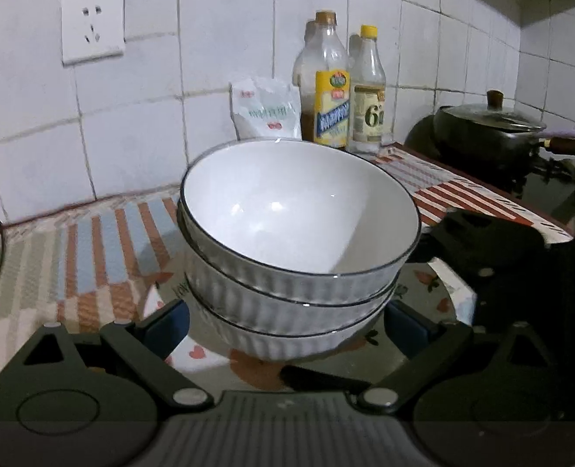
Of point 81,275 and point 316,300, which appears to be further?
point 81,275

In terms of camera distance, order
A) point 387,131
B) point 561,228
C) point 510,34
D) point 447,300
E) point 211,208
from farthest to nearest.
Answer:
point 510,34, point 387,131, point 561,228, point 447,300, point 211,208

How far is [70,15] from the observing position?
0.900 feet

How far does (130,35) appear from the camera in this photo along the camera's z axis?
1.116 ft

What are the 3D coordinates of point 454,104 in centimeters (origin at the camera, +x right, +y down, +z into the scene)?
(46.8, -35.7, 76.8)

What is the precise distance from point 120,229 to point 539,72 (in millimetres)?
1383

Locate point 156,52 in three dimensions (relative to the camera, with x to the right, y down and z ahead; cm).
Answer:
(-18.1, -25.0, 37.1)

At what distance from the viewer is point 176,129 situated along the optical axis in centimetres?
44.4

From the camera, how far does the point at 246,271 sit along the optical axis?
0.380ft

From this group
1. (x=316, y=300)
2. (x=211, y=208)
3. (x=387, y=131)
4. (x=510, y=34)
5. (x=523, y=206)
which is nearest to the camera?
(x=316, y=300)

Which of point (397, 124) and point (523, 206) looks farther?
point (397, 124)

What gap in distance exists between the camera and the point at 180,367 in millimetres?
172

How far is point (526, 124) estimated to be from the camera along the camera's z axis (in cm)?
49.2

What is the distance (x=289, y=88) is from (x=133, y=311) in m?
0.411

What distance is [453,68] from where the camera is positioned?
0.700 meters

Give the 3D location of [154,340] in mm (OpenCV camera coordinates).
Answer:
(-49, 40, 108)

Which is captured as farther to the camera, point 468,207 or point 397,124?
point 397,124

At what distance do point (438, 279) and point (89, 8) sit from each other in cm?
49.4

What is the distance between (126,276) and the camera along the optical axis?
0.934ft

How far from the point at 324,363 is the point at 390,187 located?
113 mm

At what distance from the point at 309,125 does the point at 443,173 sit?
0.266m

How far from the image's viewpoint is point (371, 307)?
0.136 meters

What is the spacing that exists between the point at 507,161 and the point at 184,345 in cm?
63.2
